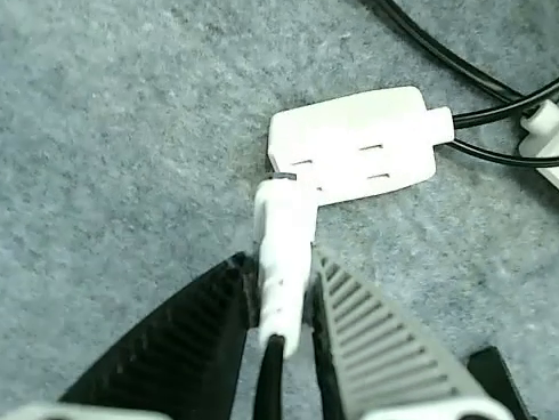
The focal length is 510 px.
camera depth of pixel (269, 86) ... 17.2 centimeters
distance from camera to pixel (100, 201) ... 18.9 centimeters
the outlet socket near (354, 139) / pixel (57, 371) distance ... 15.8 centimeters
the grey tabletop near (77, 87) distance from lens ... 17.0 centimeters
